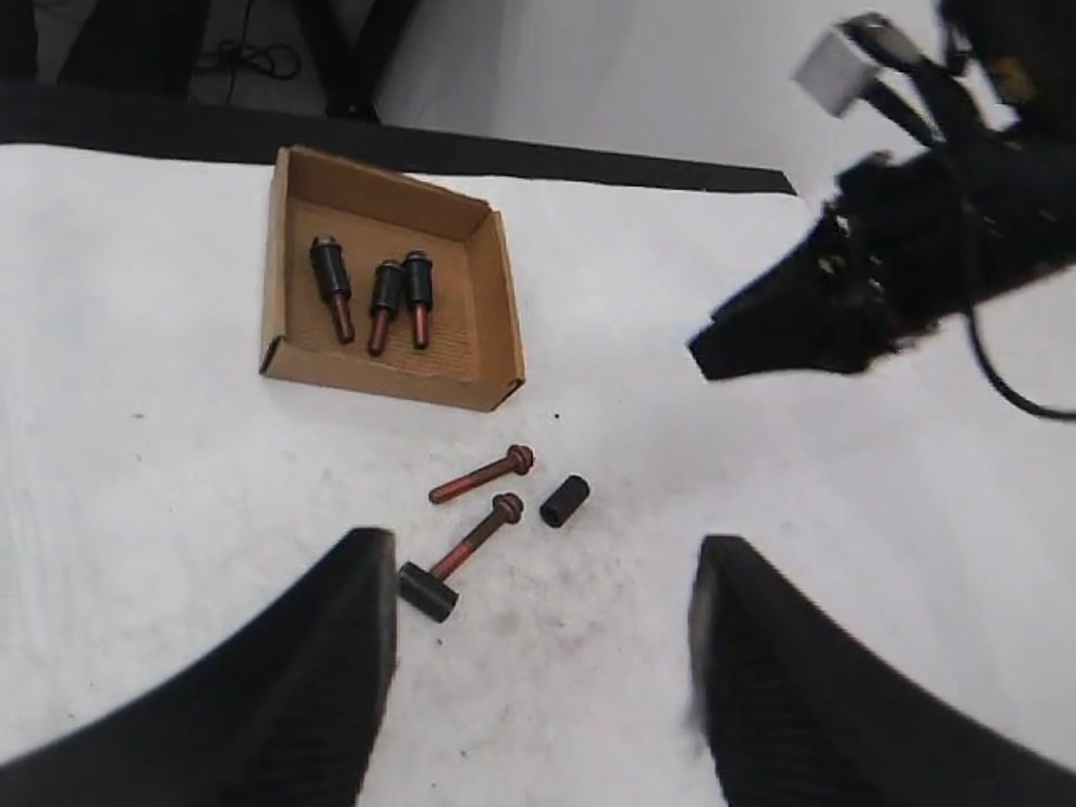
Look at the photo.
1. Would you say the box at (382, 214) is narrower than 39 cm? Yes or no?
Yes.
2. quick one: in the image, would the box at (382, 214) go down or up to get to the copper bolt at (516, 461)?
Down.
